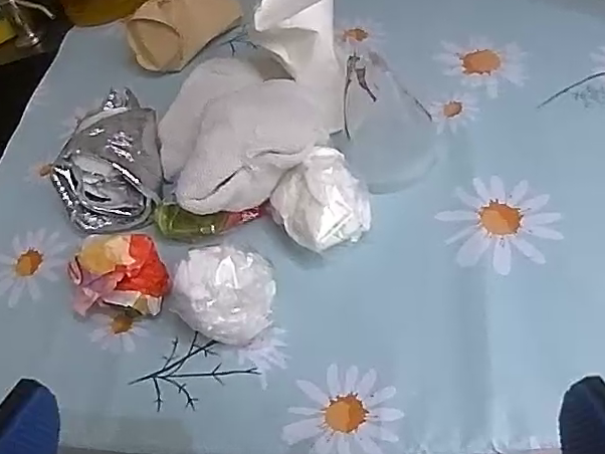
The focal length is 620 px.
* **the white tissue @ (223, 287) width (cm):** 5.0
